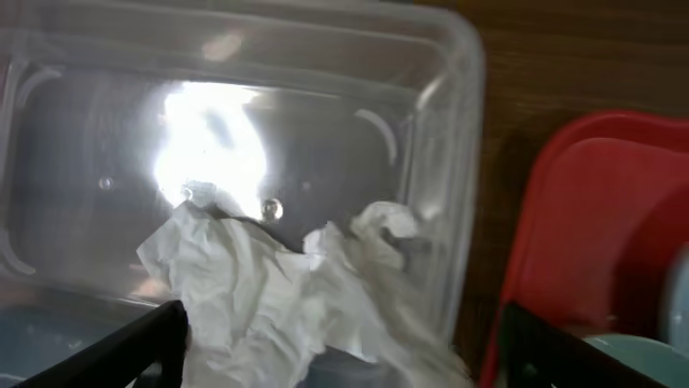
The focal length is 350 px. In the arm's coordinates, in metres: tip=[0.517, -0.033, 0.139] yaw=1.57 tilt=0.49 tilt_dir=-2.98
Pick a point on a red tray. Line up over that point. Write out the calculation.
Red tray: pixel (601, 237)
Where the gripper would land: (358, 258)
Offset right in the image ≈ 0.154 m
Offset up in the image ≈ 0.011 m
Image right, in the arm's axes = (cos(yaw), sin(yaw)) = (cos(1.57), sin(1.57)) = (0.001, 1.000)
Image up, in the arm's axes = (-sin(yaw), cos(yaw)) = (-1.000, 0.001)
Move = offset right × image right + offset up × image up = 0.154 × (0.001, 1.000) + 0.011 × (-1.000, 0.001) = (-0.011, 0.154) m
New position = tip + move = (0.517, -0.033) + (-0.011, 0.154) = (0.506, 0.121) m
Distance to move = √((-0.011)² + 0.154²) = 0.154 m
Already lined up (within 0.02 m)? 0.154 ≥ 0.02, so no
